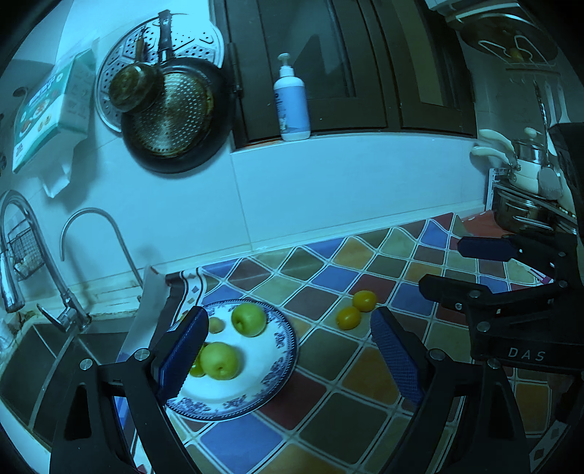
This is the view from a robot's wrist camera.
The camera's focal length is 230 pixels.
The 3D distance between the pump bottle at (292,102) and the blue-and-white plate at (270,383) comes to 44.6 cm.
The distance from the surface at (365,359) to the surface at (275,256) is 26.7 cm.
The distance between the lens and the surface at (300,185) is 42.3 cm.
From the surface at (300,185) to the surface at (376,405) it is 38.4 cm.
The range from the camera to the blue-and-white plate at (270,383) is 22.1 cm.
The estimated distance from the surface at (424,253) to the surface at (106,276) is 76.1 cm.
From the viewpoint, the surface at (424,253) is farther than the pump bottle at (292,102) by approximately 6.4 cm.
